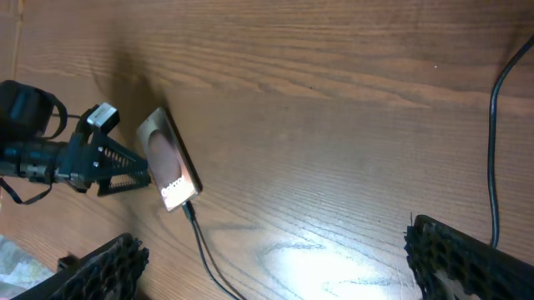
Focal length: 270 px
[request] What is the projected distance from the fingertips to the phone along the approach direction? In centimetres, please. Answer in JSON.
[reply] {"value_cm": 31.4}
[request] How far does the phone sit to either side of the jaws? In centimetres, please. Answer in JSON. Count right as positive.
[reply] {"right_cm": -15.5}
